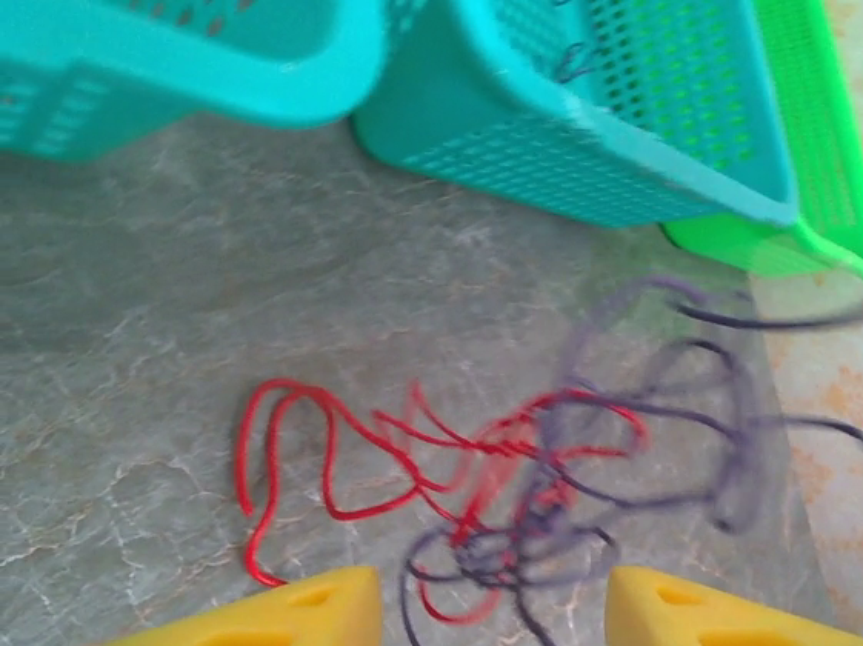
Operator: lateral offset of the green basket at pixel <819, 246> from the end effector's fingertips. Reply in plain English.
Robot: The lateral shift required before the jaws line up with the green basket at pixel <819, 246> is 211 millimetres to the right.
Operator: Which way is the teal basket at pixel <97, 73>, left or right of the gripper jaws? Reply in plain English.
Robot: Relative to my fingers, the teal basket at pixel <97, 73> is on my left.
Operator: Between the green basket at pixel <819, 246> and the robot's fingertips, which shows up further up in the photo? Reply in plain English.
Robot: The green basket at pixel <819, 246> is further up in the photo.
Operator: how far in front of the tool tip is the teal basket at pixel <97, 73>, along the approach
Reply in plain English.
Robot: Counting only the direction the gripper points, the teal basket at pixel <97, 73> is ahead of the jaw tips by 38 millimetres.
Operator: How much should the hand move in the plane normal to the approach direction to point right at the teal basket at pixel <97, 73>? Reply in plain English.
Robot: In the gripper's own frame, pointing the fingers straight at the teal basket at pixel <97, 73> calls for a shift of 65 millimetres to the left and 73 millimetres up.
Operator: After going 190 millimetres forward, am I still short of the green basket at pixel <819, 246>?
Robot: yes
